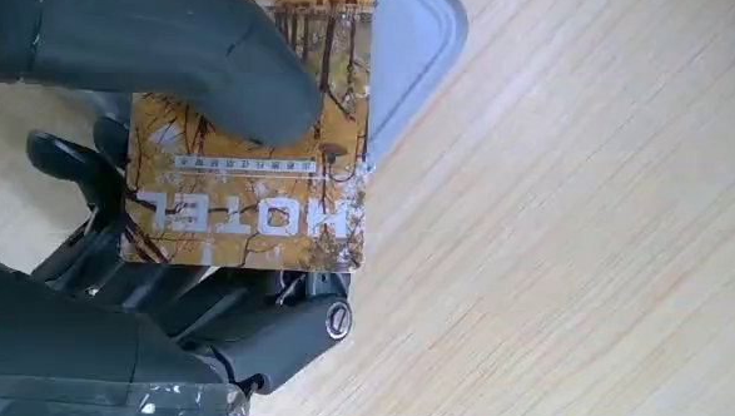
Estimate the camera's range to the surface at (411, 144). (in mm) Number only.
181
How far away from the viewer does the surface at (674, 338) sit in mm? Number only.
238
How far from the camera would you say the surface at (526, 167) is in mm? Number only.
200
